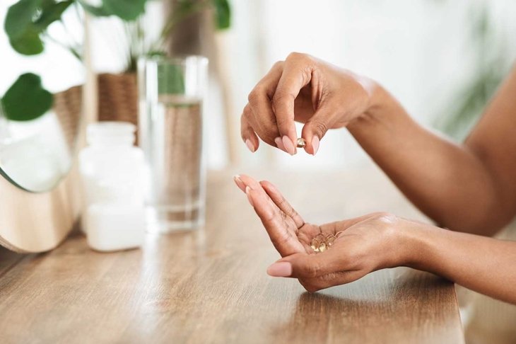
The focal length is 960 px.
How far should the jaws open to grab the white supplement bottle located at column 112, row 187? about 1.9 inches
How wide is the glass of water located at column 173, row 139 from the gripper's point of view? about 2.1 inches
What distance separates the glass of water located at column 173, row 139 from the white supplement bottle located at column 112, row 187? about 3.3 inches
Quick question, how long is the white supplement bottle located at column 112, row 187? about 4.0 inches
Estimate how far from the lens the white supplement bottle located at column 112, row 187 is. about 30.3 inches
